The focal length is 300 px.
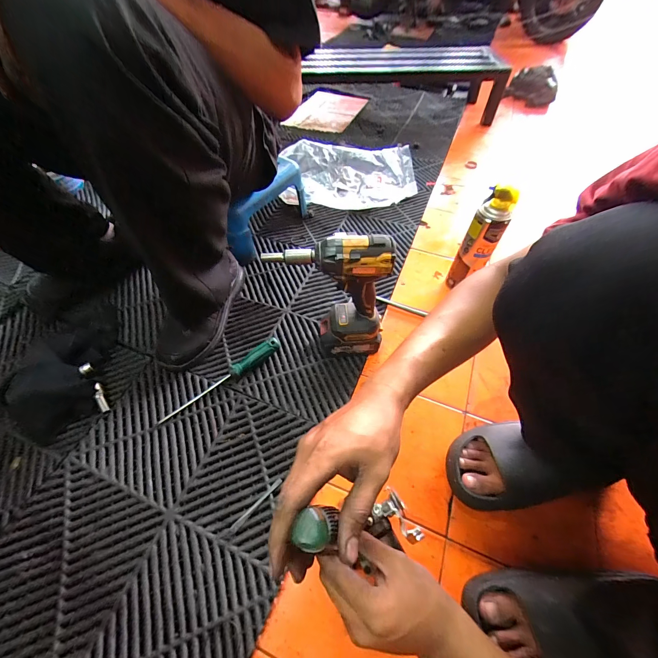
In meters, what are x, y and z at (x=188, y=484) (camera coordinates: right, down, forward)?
(-0.221, 0.245, 0.471)

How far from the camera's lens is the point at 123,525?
0.439 metres

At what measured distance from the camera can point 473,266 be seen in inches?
25.10

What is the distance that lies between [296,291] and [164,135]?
0.456 metres

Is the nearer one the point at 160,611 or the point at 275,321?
the point at 160,611

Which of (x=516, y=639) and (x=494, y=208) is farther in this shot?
(x=494, y=208)

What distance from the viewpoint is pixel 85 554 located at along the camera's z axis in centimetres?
42.1

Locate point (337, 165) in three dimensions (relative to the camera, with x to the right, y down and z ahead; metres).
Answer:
(0.029, -0.542, 0.990)

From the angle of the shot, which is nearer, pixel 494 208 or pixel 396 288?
pixel 494 208

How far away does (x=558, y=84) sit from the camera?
142.0cm

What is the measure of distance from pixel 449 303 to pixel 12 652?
67.6cm

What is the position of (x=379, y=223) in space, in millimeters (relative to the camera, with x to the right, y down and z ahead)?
(147, -304, 860)

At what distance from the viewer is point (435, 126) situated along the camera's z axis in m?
1.237

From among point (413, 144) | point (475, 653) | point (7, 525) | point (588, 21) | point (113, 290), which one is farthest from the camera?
point (588, 21)

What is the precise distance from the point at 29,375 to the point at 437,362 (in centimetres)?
64.2

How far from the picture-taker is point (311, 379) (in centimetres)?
57.8

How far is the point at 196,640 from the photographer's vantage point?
37.1cm

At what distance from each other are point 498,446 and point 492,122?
1413mm

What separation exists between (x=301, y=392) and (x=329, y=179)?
0.742 m

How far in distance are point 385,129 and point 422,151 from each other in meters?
0.202

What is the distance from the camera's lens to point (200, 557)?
42.0 cm

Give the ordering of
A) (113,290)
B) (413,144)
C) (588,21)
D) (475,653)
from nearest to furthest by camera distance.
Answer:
(475,653), (113,290), (413,144), (588,21)

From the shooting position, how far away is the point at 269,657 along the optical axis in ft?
1.184
